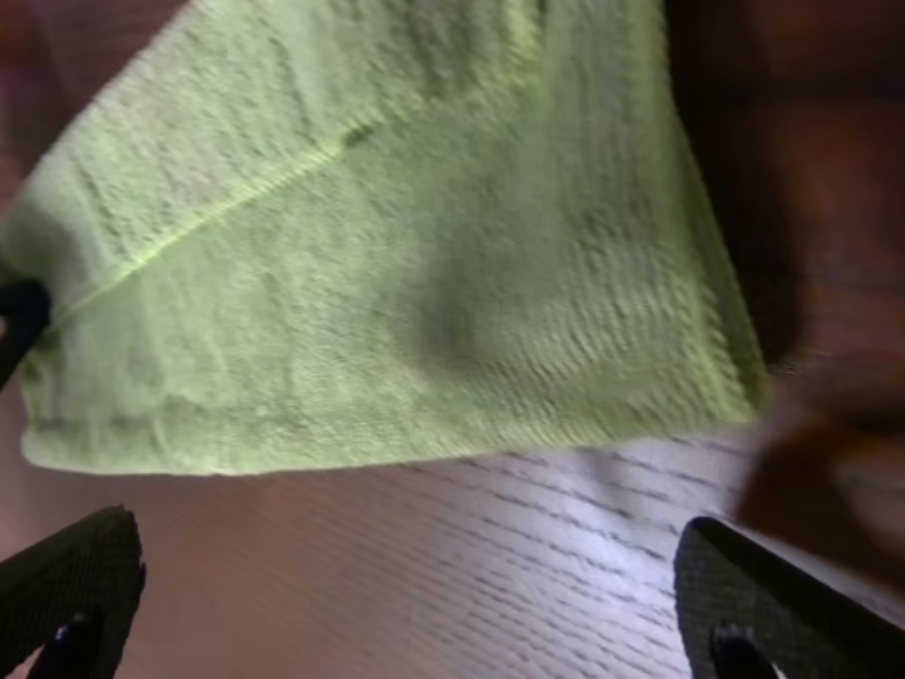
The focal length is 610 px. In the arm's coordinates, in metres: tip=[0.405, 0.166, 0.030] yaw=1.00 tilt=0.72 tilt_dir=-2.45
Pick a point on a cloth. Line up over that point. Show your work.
Cloth: at (357, 225)
Going straight down, the gripper lands at: (527, 476)
Offset right in the image ~ -0.041 m
Offset up in the image ~ 0.049 m
Image right, in the arm's axes = (cos(yaw), sin(yaw)) = (cos(1.00), sin(1.00)) = (0.540, 0.841)
Image up, in the arm's axes = (-sin(yaw), cos(yaw)) = (-0.841, 0.540)
Move = offset right * image right + offset up * image up = -0.041 * (0.540, 0.841) + 0.049 * (-0.841, 0.540) = (-0.063, -0.008) m
Target = tip + move = (0.405, 0.166) + (-0.063, -0.008) = (0.342, 0.158) m
Distance to move = sqrt((-0.063)**2 + (-0.008)**2) = 0.064 m
Lined up before moving (within 0.02 m)? 0.064 >= 0.02, so no
